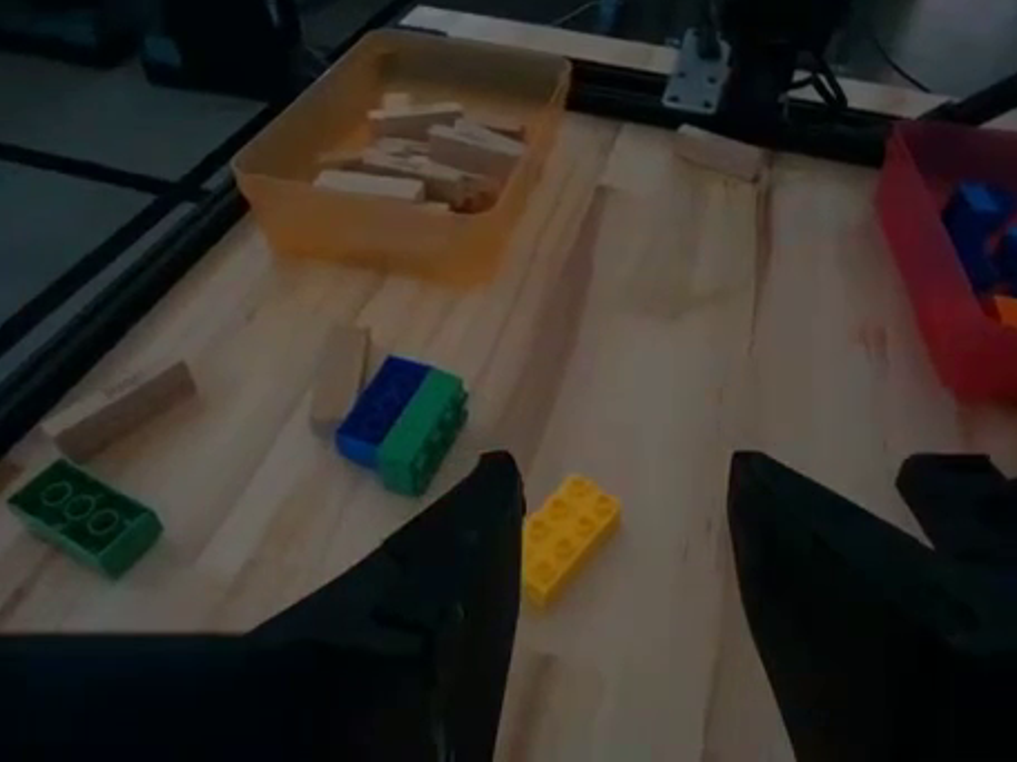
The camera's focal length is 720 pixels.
### 0.07 m of clearance, enough for the green brick located at 68,506? Yes or no?
Yes.

### What's the z-distance of the green brick located at 68,506 from the camera? Answer in m. Answer in a sentence.
That's 0.342 m.

### What's the length of the vector from the green brick located at 68,506 to the tan wooden block located at 112,408? Answer in m. Tell me briefly.
Just about 0.064 m.

